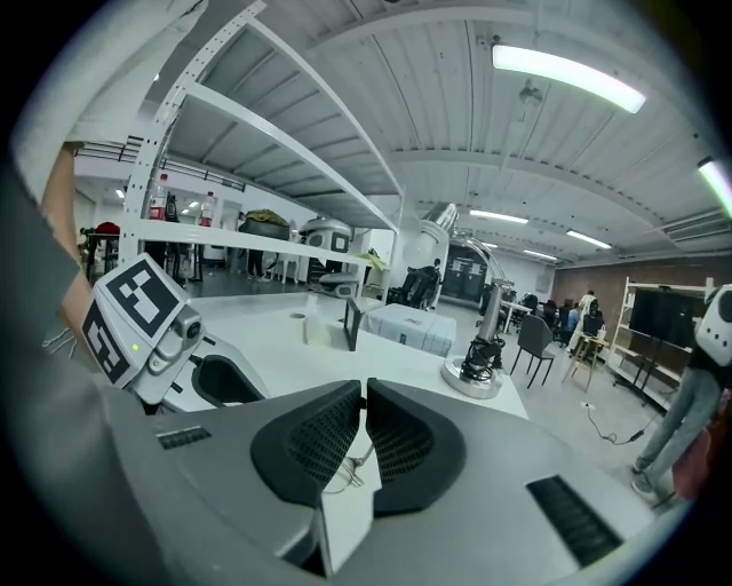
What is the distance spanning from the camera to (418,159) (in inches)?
83.08

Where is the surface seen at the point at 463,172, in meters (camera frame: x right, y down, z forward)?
(1.632, -2.024, 2.329)

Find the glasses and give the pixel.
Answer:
(350,467)

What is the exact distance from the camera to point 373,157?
1.13m

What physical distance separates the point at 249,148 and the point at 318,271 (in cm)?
381.0

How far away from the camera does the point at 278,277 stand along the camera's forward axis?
372.0 centimetres

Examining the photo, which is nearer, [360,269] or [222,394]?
[222,394]

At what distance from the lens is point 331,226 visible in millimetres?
1143

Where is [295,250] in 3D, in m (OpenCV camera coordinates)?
(-0.309, -0.183, 0.702)

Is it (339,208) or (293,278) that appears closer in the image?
(339,208)

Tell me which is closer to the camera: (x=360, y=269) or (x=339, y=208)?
(x=339, y=208)

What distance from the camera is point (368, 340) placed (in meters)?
0.51

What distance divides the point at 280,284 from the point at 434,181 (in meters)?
3.75

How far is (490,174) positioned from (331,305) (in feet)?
10.40

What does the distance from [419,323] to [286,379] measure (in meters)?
1.02

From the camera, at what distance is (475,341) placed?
34.1cm

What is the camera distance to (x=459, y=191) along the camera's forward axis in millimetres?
3014

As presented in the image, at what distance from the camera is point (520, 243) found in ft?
13.23
